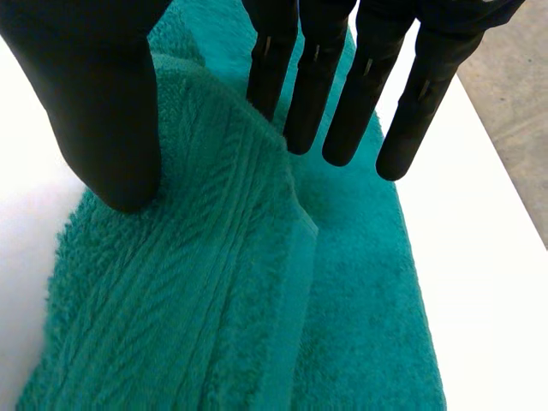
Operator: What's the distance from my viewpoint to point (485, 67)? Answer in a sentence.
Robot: It's 532 millimeters away.
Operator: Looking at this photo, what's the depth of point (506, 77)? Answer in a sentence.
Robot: Point (506, 77) sits about 506 millimeters away.
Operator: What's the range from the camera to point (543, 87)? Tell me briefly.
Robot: Roughly 467 millimeters from the viewpoint.
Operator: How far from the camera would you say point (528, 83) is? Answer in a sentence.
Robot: The depth is 482 millimeters.
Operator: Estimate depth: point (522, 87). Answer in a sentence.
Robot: That's 488 millimeters.
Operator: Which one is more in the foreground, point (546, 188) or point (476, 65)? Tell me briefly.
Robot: Point (546, 188), by the look of it.
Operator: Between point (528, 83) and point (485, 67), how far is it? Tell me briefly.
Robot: roughly 74 millimeters
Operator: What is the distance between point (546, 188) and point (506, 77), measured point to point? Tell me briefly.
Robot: Somewhere around 179 millimeters.
